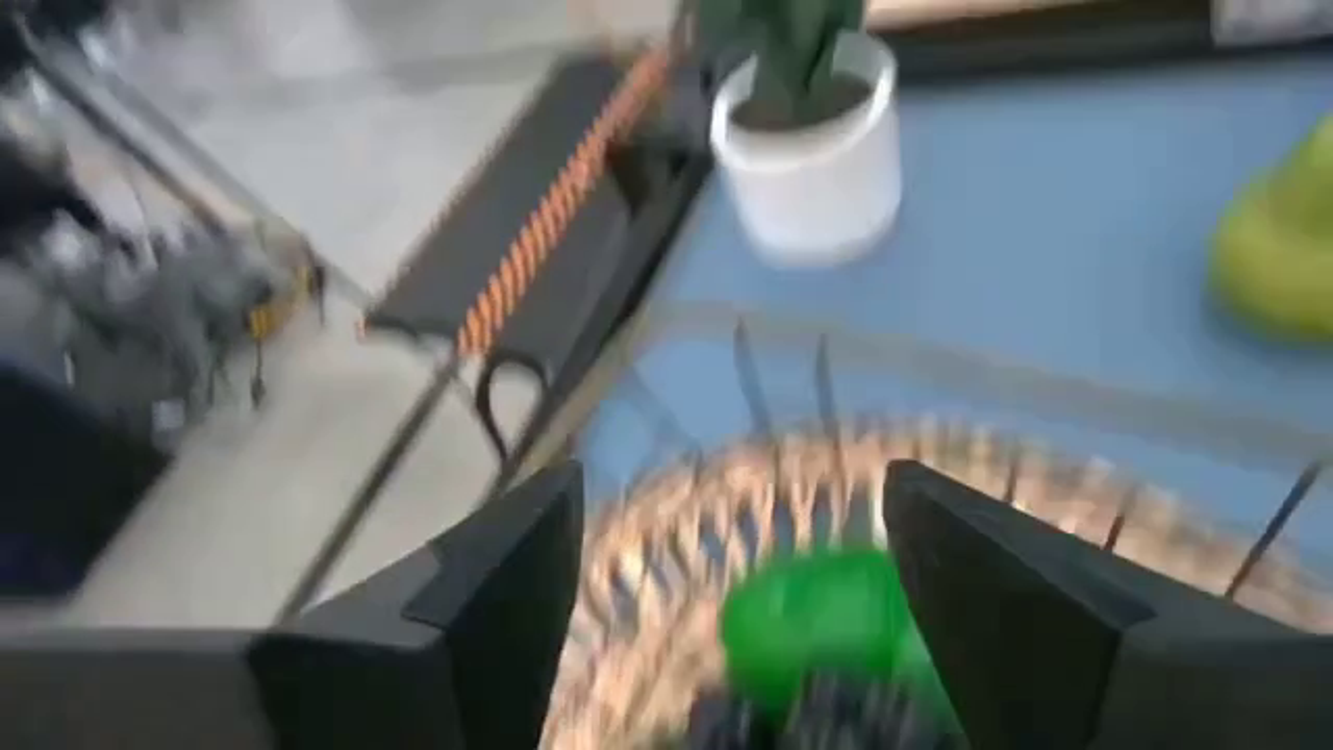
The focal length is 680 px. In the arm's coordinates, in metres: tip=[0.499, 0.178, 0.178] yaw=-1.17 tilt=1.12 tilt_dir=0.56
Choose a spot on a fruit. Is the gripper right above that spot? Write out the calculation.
Fruit: at (1275, 232)
Going straight down, the gripper lands: below the picture
Gap right in the picture ≈ 0.182 m
Gap up in the picture ≈ 0.142 m
Picture right, in the arm's axes = (cos(yaw), sin(yaw)) = (cos(-1.17), sin(-1.17)) = (0.390, -0.921)
Picture up, in the arm's axes = (-sin(yaw), cos(yaw)) = (0.921, 0.390)
Move = gap right × picture right + gap up × picture up = 0.182 × (0.390, -0.921) + 0.142 × (0.921, 0.390) = (0.202, -0.112) m
Target = tip + move = (0.499, 0.178) + (0.202, -0.112) = (0.701, 0.066) m
Distance to move = √(0.202² + (-0.112)²) = 0.231 m
Lined up (within 0.02 m)? 0.231 ≥ 0.02, so no
